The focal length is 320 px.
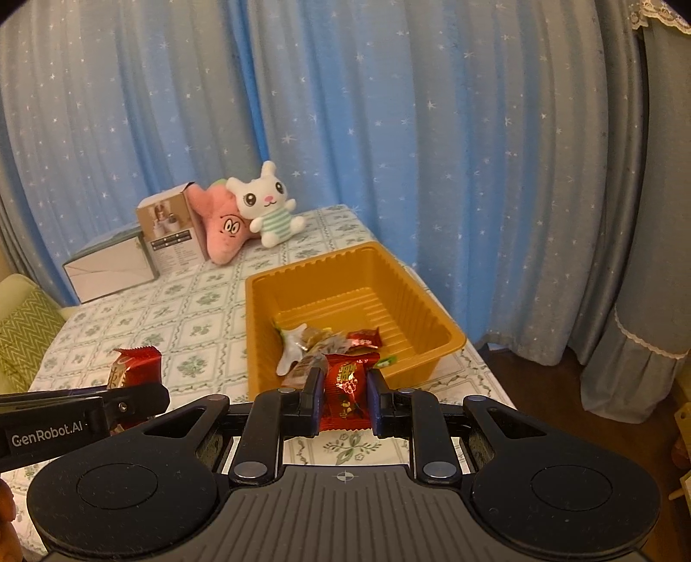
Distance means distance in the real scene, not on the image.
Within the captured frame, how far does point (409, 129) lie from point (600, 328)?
1.051 meters

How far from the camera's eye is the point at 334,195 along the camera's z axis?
0.919 m

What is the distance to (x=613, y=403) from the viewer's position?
2.877 ft

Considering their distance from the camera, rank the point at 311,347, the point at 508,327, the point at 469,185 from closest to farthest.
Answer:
the point at 311,347 → the point at 469,185 → the point at 508,327

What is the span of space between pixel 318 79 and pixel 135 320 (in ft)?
2.440

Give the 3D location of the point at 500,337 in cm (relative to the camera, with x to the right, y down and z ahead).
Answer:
(67.6, 16.5, 128.0)

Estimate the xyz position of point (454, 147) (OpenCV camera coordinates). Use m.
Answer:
(0.314, -0.431, 0.809)

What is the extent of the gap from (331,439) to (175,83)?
1.040 m

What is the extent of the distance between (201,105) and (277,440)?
1.004 meters

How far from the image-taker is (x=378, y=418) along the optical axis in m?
0.093

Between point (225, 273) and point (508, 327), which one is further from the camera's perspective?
point (508, 327)

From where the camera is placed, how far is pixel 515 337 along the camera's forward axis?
4.078ft

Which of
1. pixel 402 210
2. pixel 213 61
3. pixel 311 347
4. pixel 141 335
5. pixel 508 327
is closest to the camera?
pixel 311 347

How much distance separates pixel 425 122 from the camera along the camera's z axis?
795 mm

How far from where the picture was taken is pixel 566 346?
1.217m

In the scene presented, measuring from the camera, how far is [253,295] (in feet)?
1.463

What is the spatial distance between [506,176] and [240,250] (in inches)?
32.57

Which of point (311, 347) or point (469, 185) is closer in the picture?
point (311, 347)

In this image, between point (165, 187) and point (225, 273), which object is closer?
point (225, 273)

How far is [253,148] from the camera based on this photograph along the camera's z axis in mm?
806

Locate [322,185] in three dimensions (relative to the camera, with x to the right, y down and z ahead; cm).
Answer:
(-6.2, -32.5, 88.3)

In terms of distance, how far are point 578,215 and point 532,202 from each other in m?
0.172

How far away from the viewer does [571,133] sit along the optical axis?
0.717 metres
